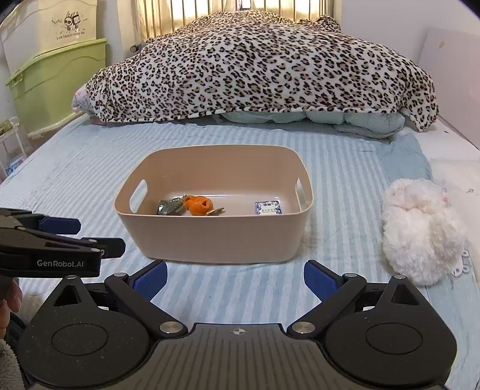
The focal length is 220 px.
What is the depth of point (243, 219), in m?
0.272
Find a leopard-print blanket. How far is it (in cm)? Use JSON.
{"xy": [264, 69], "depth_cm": 59.6}
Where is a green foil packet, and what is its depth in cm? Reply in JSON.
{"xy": [169, 207], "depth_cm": 42.5}
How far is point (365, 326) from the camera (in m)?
0.053
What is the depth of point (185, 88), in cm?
68.0
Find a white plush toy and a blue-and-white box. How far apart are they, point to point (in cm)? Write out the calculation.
White plush toy: at (420, 231), depth ≈ 27.2 cm
Blue-and-white box: at (268, 208), depth ≈ 42.2 cm
Difference in the image plane ≈ 24.0 cm
Depth difference = 42.2 - 27.2 = 15.0 cm
Total distance = √(difference in the image plane² + depth difference²) = √(24.0² + 15.0²) = 28.3 cm
